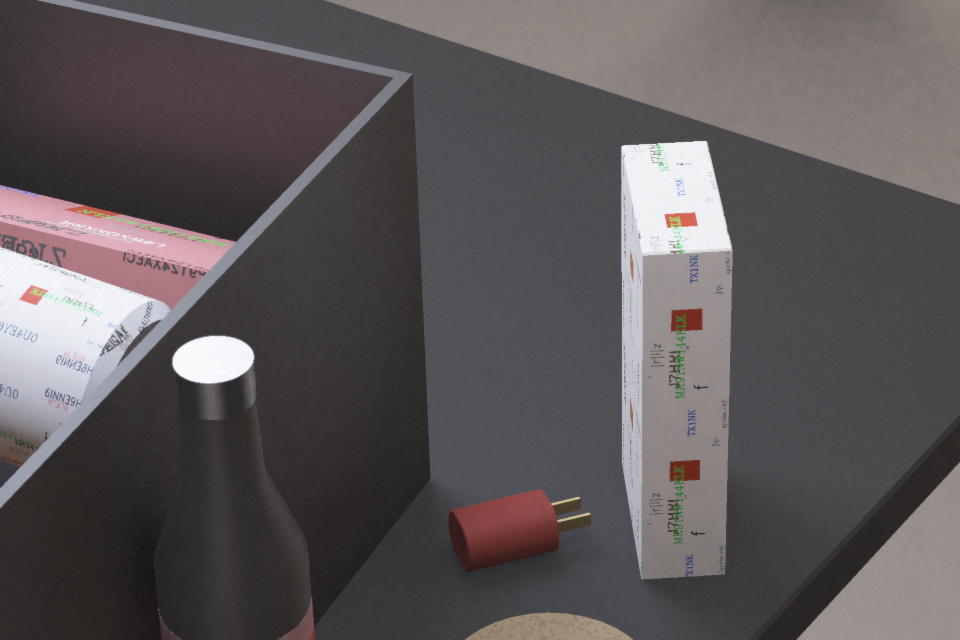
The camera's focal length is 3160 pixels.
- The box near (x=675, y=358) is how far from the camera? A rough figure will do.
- The depth is 1.4 metres.
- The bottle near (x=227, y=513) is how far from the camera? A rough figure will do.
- The depth is 1.2 metres.
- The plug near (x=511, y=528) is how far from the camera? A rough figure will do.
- The depth is 1.4 metres.
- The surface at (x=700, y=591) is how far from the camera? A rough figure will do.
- The depth is 1.4 metres.
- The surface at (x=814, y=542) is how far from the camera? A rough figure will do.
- The depth is 1.4 metres.
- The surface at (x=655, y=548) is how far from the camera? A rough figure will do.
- The depth is 1.4 metres.
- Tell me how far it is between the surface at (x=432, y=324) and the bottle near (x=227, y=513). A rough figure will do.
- Best guess: 0.4 metres.
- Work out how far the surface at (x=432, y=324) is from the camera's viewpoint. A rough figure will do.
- Somewhere near 1.6 metres.
